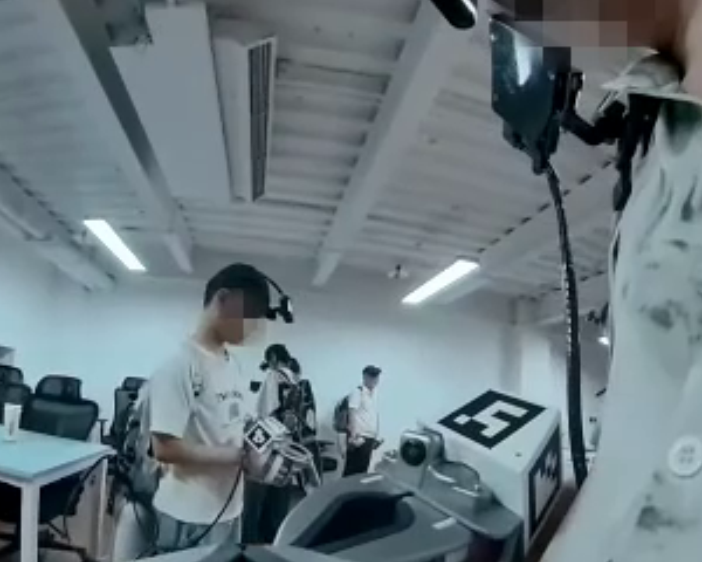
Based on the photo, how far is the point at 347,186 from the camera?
296.8 centimetres

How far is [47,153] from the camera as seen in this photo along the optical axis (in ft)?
7.252

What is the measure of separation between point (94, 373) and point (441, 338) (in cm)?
438.5

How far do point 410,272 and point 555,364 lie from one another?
8.450 ft

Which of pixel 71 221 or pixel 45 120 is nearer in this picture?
pixel 45 120

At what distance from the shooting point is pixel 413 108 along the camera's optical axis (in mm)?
1857

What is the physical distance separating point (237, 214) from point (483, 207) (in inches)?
88.47

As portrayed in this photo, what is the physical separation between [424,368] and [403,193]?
2284 millimetres

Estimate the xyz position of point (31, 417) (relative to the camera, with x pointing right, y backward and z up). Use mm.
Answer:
(-1784, -1347, -703)

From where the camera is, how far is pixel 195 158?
2130 mm

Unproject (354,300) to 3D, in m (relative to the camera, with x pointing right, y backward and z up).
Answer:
(0.047, -4.503, -0.240)

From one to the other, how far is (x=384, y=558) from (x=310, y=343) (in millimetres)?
4126

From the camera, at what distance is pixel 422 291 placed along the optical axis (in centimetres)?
371.2

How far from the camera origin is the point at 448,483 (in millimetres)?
197

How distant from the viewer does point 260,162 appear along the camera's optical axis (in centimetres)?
227.3

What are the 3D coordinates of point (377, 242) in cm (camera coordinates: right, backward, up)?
(29.2, -404.4, 41.7)

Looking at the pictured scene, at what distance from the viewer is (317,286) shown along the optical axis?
4.431 meters

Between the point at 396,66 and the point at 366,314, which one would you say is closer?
the point at 396,66

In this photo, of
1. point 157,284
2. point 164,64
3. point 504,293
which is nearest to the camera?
point 164,64

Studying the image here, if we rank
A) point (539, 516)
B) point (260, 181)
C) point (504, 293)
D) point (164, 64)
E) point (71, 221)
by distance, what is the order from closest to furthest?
point (539, 516)
point (164, 64)
point (260, 181)
point (71, 221)
point (504, 293)

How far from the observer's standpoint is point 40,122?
1.911 m

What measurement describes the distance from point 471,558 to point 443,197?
3.254 m

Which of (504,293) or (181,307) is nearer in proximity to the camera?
(181,307)
